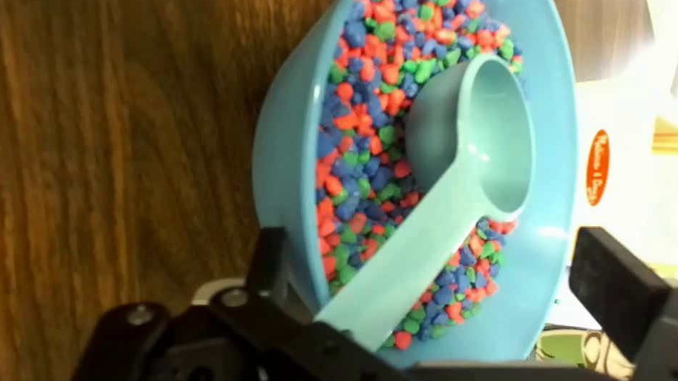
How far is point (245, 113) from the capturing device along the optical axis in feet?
0.635

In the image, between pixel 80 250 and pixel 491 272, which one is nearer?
pixel 80 250

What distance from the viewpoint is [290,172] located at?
5.68 inches

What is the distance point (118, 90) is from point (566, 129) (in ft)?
0.656

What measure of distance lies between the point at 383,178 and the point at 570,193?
0.112 m

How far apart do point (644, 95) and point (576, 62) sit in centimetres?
6.6

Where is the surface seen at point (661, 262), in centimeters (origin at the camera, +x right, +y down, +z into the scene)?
(26.3, 5.9, 43.7)

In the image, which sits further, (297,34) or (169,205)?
(297,34)

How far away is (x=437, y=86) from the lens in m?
0.190

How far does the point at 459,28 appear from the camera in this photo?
20.7cm

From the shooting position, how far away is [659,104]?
36.7 cm

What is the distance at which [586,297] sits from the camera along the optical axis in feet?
0.501

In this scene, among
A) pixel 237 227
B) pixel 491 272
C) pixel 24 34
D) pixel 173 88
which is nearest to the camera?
pixel 24 34

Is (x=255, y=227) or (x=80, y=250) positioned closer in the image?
(x=80, y=250)

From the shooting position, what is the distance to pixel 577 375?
0.094 meters

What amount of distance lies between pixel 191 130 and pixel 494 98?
4.72 inches

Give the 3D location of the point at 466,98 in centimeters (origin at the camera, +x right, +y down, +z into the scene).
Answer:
(4.3, -3.1, 17.8)

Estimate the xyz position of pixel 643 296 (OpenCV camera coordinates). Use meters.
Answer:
(0.072, 0.025, 0.127)

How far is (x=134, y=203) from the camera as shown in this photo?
16.5 centimetres

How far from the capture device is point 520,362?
0.321 ft

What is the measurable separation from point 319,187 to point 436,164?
0.044 metres

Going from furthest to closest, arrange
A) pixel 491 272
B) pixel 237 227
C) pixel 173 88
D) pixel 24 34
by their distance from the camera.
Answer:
pixel 491 272 → pixel 237 227 → pixel 173 88 → pixel 24 34

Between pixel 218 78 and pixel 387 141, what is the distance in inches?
2.55
